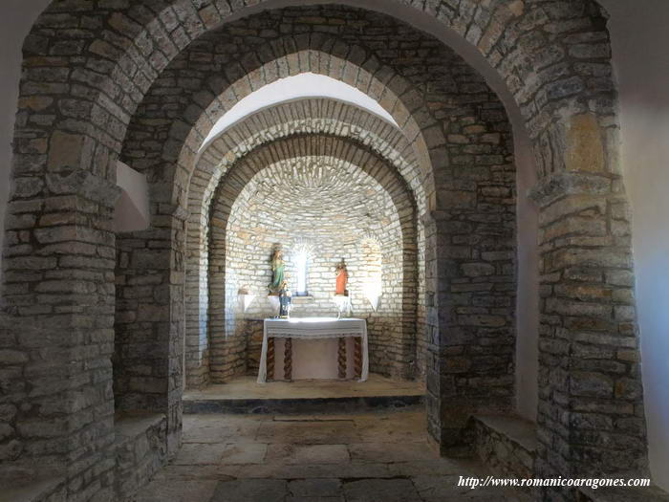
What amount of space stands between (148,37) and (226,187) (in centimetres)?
505

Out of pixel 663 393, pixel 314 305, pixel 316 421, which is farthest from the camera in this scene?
pixel 314 305

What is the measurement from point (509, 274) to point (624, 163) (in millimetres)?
2115

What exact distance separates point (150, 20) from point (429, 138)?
2937mm

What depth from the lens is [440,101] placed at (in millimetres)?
5266

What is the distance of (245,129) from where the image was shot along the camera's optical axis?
7.86 m

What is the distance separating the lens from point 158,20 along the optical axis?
11.9 feet

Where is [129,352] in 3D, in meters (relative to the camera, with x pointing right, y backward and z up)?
(-2.09, -4.93, -1.03)

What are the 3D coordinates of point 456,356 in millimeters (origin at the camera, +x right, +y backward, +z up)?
(1276, -5074, -1101)

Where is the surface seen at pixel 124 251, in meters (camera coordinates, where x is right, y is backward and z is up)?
(-2.17, -5.00, -0.01)

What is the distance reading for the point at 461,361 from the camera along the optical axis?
200 inches

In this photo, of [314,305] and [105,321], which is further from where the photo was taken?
[314,305]

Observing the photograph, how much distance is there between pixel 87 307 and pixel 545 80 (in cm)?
359

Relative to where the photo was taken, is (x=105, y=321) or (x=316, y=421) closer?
(x=105, y=321)

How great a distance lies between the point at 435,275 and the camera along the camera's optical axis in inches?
204

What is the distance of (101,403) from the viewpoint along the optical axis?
11.8ft

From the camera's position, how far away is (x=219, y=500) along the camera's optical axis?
398cm

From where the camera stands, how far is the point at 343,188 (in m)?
9.93

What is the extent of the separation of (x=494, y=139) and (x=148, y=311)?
13.4 ft

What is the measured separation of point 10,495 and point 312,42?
4.84 meters

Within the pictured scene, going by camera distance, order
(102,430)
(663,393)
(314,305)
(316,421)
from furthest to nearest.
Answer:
(314,305) > (316,421) > (102,430) > (663,393)

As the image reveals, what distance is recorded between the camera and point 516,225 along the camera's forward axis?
519cm

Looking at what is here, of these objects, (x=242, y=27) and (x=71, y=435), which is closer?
(x=71, y=435)
